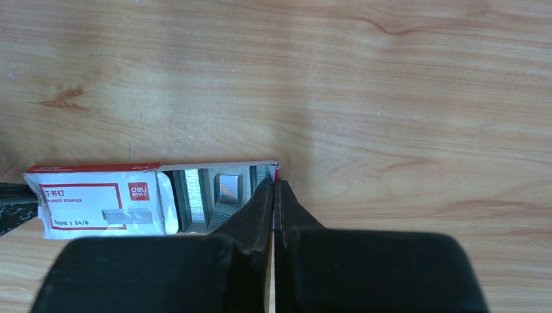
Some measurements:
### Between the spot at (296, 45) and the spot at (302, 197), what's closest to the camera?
the spot at (296, 45)

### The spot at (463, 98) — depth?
13.8 cm or so.

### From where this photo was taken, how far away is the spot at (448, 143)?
14.5 cm or so.

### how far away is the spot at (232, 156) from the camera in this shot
14.8 cm or so.

